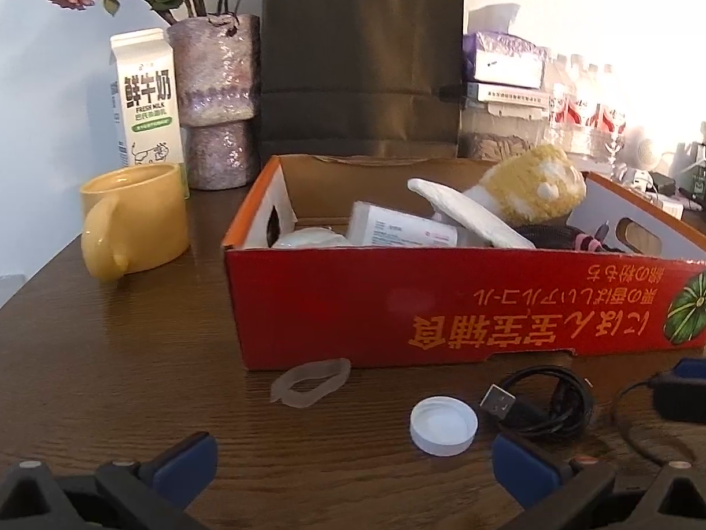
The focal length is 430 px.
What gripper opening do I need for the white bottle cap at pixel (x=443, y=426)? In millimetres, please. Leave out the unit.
30

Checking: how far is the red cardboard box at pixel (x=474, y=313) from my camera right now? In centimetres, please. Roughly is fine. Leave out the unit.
21

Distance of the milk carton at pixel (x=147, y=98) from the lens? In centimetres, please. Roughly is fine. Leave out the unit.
42

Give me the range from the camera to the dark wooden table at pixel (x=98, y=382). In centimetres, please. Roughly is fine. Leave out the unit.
22

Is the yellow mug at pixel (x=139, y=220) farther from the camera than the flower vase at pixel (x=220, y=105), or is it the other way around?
flower vase

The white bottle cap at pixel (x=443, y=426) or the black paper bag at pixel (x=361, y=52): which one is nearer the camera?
white bottle cap

